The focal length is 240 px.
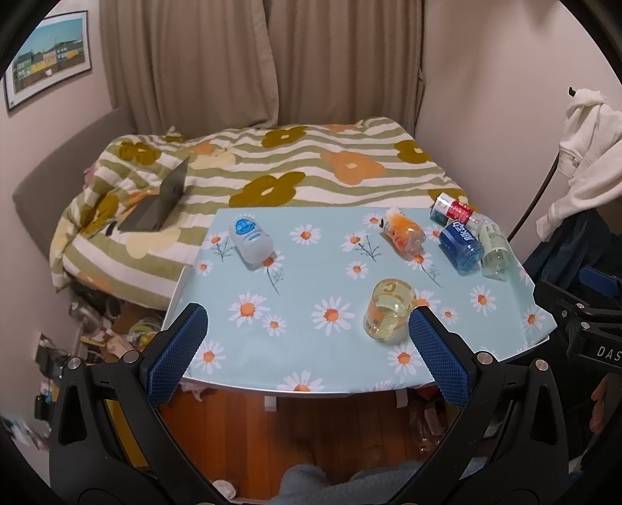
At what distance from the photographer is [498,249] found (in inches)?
14.38

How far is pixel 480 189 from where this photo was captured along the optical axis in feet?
2.989

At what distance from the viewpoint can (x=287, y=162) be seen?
3.377 feet

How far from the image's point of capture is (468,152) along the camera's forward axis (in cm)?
96.4

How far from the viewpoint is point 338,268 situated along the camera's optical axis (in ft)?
1.393

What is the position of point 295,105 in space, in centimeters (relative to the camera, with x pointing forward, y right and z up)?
(146.8, -9.6, 90.7)

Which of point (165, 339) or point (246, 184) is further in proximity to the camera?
point (246, 184)

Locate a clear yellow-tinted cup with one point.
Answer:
[390, 311]

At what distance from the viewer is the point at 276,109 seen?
1.324 meters

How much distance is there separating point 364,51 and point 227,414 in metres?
2.161

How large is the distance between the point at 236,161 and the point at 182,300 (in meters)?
0.918

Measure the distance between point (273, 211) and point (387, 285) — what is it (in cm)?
32.6

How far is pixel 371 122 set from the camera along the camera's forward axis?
55.16 inches

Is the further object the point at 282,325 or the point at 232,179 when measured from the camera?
the point at 232,179

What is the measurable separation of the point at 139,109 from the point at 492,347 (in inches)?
84.55

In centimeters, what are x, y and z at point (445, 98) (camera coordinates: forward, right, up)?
(104.3, 77.9, 79.9)

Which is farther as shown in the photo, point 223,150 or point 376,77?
point 376,77

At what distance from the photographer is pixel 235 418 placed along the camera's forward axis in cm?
76.5

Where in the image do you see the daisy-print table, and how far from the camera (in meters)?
(296, 323), 0.349 meters

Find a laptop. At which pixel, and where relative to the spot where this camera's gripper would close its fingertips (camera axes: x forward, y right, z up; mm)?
[159, 203], offset (598, -533, 155)
